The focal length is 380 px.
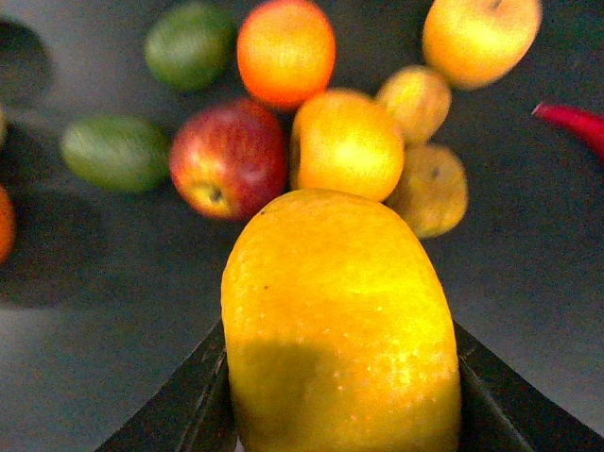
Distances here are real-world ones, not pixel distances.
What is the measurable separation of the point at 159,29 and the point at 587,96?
35.5 centimetres

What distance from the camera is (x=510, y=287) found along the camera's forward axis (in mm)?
275

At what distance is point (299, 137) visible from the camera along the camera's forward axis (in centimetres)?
22.7

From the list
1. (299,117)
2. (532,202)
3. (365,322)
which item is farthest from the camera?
(532,202)

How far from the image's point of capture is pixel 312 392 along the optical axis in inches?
2.57

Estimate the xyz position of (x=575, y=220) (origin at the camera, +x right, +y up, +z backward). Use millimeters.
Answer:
(210, 4, -287)

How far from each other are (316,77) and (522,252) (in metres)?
0.199

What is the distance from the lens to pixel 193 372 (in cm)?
7.0

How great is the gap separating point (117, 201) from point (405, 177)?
22.3 cm

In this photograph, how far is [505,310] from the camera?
0.890 ft

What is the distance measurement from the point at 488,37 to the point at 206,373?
287 millimetres

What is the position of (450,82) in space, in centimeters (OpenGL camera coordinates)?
(11.5, 11.1, -29.0)

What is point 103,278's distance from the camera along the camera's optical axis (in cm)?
28.9

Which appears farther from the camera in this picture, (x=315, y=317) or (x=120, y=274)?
(x=120, y=274)

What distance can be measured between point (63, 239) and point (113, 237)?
4.0 cm

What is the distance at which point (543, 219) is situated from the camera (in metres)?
0.287

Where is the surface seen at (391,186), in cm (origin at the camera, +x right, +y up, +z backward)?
(5.3, 2.3, -22.3)

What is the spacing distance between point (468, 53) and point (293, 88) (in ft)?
0.419

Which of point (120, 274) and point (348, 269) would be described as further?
point (120, 274)

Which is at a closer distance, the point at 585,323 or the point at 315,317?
the point at 315,317

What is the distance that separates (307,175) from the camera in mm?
218

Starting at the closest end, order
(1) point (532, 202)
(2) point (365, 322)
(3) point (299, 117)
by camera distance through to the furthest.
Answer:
(2) point (365, 322), (3) point (299, 117), (1) point (532, 202)

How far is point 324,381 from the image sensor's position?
65mm
